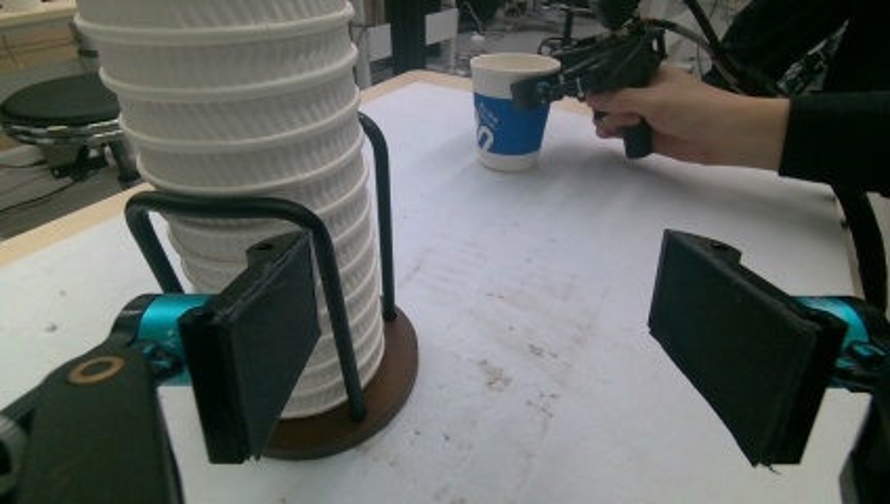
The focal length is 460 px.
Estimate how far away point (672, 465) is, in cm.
20.5
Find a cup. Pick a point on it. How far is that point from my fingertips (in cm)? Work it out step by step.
Where the fingertips would meet: at (484, 281), depth ≈ 11.4 cm
Cup: at (511, 124), depth ≈ 40.2 cm
Ahead = object depth - fingertip depth = 40.2 - 11.4 = 28.8 cm
Right of the fingertips ≈ 4.8 cm
Down from the fingertips ≈ -11.9 cm
Straight-line distance = √(ahead² + right² + down²) = √(28.8² + 4.8² + (-11.9)²) = 31.5 cm
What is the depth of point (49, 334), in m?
0.26
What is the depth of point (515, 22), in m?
3.91
